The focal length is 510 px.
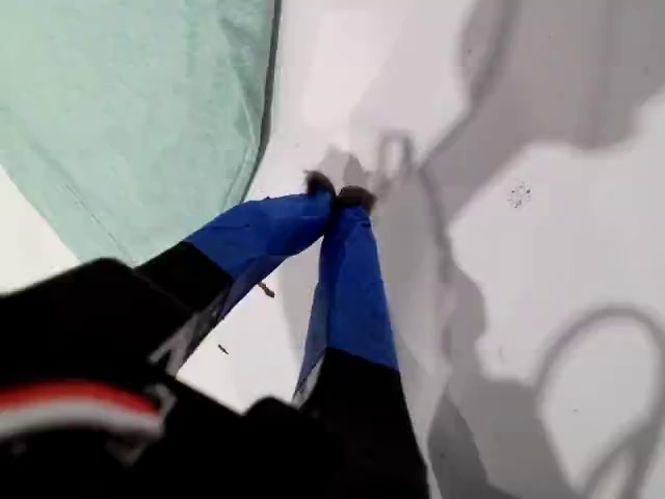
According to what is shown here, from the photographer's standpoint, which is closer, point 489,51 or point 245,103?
point 489,51

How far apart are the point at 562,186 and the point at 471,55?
4.6 cm

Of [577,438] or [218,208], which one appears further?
[218,208]

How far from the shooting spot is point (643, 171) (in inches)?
5.10

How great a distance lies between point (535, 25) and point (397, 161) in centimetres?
5.3

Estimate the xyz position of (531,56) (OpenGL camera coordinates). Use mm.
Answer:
(55, 53, -140)

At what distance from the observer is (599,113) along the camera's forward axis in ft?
0.436

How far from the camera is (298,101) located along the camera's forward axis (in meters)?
0.181

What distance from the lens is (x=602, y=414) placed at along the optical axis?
5.60 inches

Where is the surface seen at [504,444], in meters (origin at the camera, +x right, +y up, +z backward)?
(0.054, -0.060, -0.158)

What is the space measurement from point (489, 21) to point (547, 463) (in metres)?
0.129

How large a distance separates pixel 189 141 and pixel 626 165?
0.516 feet

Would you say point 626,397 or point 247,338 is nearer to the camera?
point 626,397

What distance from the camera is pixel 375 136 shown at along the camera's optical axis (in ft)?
0.549

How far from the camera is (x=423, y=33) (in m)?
0.155

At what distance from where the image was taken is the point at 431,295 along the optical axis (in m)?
0.164

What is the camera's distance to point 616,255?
0.135 metres

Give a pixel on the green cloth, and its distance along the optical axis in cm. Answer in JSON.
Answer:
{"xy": [136, 115], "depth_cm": 22.6}
